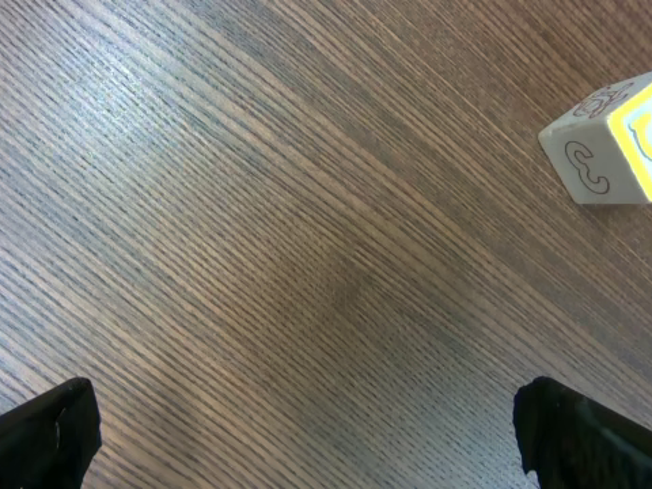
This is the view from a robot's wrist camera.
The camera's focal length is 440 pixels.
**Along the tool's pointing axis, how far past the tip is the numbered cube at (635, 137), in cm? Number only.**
5.7

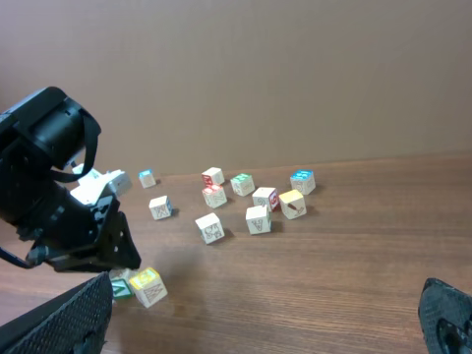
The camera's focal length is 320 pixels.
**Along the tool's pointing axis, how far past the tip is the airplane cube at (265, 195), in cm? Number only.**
37.2

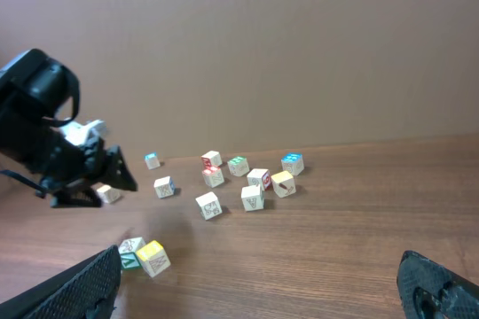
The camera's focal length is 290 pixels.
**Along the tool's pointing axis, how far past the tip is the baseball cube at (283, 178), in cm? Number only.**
34.6

